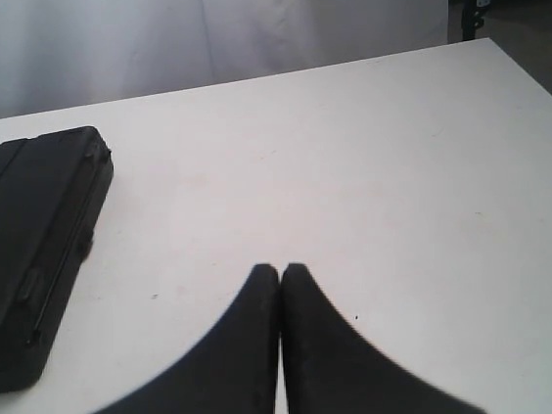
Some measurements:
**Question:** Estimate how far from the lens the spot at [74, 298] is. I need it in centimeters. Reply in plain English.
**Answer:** From the viewpoint of this photo, the spot at [74, 298] is 38.3 centimeters away.

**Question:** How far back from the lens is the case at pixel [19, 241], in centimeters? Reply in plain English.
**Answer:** Seen from the camera, the case at pixel [19, 241] lies at a depth of 34.5 centimeters.

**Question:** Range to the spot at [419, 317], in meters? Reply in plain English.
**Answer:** Relative to the camera, the spot at [419, 317] sits at a depth of 0.321 meters.

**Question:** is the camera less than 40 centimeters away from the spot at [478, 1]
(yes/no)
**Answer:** no

